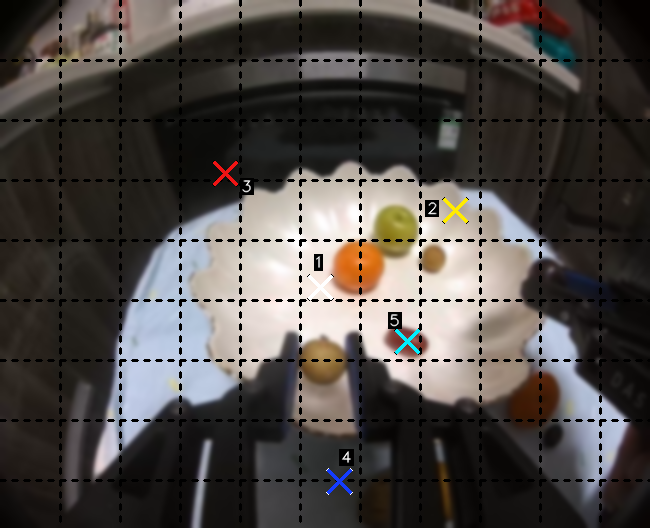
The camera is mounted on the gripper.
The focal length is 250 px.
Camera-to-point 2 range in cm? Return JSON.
{"estimate_cm": 24.4}
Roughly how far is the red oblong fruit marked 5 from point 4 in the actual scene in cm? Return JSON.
{"estimate_cm": 11.4}
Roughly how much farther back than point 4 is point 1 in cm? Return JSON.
{"estimate_cm": 10.9}
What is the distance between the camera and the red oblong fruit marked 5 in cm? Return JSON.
{"estimate_cm": 17.5}
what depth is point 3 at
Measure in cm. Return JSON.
{"estimate_cm": 42.9}
